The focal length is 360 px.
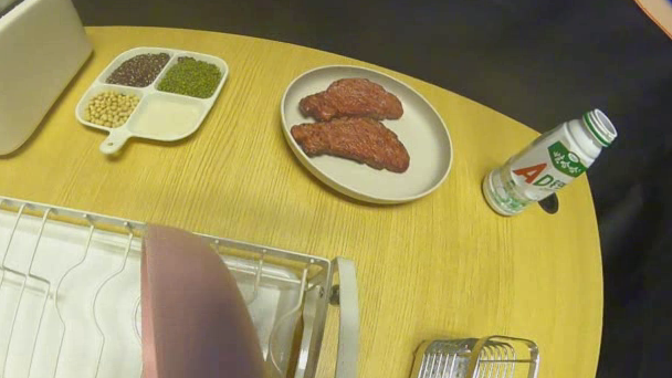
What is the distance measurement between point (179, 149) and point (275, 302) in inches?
8.09

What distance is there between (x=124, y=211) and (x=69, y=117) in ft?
0.570

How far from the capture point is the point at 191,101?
37.0 centimetres

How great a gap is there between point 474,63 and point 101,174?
21.28 inches

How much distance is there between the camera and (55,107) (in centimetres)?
34.1

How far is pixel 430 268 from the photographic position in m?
0.362

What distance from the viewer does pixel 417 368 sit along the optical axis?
0.283 m

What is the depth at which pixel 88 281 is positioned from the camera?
0.824ft

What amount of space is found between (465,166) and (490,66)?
21.5 cm

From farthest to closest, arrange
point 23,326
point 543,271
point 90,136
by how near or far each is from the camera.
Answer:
point 543,271 → point 90,136 → point 23,326

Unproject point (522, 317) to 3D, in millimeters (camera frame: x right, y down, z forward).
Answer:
(231, 154, 366)

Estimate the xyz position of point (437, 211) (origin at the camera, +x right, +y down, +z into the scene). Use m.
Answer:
(0.115, 0.025, 0.402)

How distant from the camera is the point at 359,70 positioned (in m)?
0.453

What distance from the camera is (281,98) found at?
16.75 inches

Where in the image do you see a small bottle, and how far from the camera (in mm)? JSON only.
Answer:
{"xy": [546, 165], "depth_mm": 340}

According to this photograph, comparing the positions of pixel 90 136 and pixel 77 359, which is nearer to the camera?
pixel 77 359

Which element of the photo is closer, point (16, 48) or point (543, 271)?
point (16, 48)

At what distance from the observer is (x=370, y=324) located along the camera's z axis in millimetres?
312
